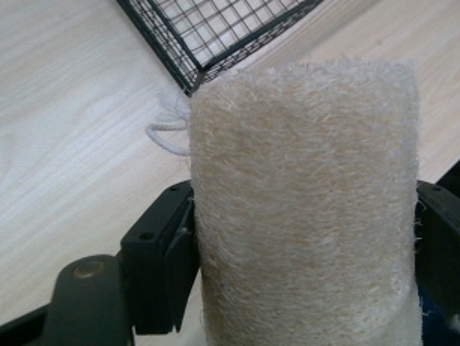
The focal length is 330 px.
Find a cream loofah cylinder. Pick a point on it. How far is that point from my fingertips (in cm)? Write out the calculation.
Where the fingertips would meet: pixel (298, 202), depth: about 11.4 cm
Cream loofah cylinder: pixel (305, 218), depth: about 6.7 cm
Ahead = object depth - fingertip depth = 6.7 - 11.4 = -4.7 cm
Right of the fingertips: about -0.2 cm
Down from the fingertips: about 0.0 cm
Straight-line distance = sqrt(ahead^2 + right^2 + down^2) = sqrt((-4.7)^2 + (-0.2)^2 + 0.0^2) = 4.7 cm
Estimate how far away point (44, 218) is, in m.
0.23
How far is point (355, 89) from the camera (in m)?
0.06
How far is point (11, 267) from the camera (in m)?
0.22
